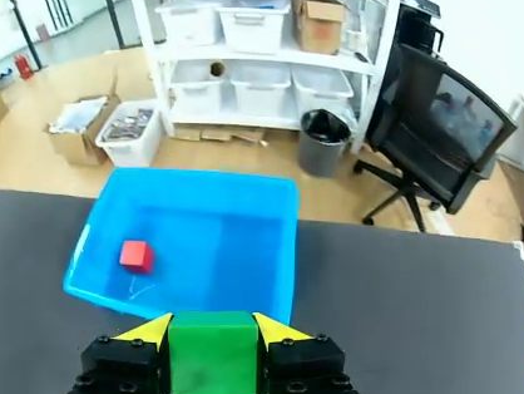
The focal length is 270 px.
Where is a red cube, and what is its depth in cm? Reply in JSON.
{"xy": [134, 255], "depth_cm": 28.9}
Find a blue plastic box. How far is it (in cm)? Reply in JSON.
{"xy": [218, 230], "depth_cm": 33.3}
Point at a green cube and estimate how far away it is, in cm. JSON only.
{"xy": [212, 345], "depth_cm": 9.3}
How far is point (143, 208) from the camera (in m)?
0.355
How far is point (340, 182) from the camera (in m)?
1.252
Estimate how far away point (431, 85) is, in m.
0.563
